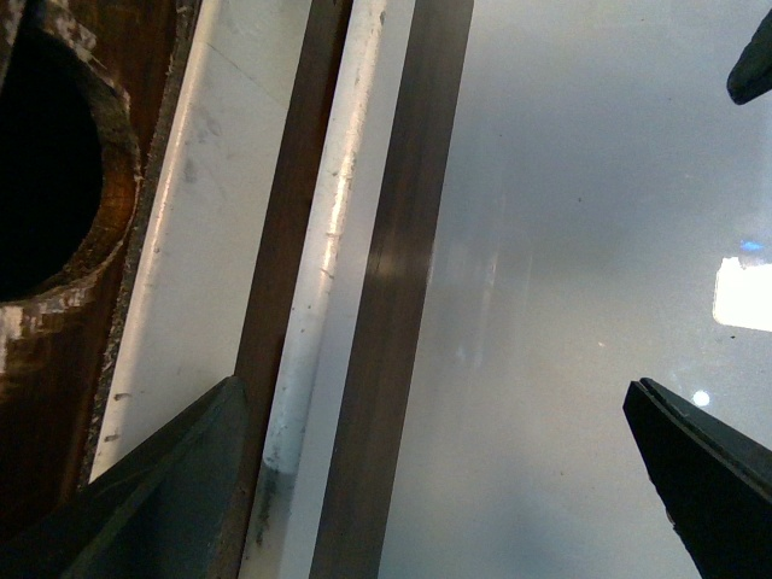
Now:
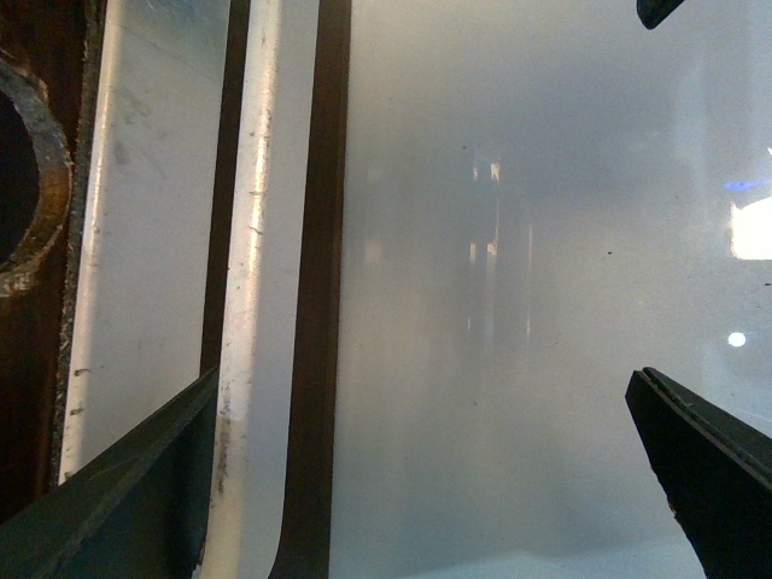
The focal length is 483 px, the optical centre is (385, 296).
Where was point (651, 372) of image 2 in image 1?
on the gripper
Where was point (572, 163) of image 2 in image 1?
[722, 224]
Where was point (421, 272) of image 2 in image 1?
[530, 313]
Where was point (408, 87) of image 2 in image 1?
[536, 110]
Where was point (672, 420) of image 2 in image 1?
on the gripper
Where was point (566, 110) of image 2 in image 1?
[722, 165]
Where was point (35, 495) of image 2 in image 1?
on the gripper
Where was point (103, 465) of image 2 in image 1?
on the gripper
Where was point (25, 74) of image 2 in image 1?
moved
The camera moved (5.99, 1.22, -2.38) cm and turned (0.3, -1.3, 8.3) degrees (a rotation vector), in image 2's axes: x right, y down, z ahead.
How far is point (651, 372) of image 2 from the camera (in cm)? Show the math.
Match in image 1: it moves with the camera, so can't triangulate
Depth by eye ≈ 9.9 cm
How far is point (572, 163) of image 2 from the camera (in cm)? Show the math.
Match in image 1: (722, 224)
Lens distortion: small
Corrected for the turn = (722, 224) rotated by (-0.3, 1.3, -8.3) degrees = (724, 176)
Shift in x = 724 - 572 = 152 px
Pixels from centre = 724 - 385 = 339 px
Depth = (focal length · move right - pixels from centre · move ahead) / shift = (483 · 5.99 - 339 · (-2.38)) / 152 = (2893.17 - (-806.82)) / 152 = 3699.99 / 152 = 24.3 cm
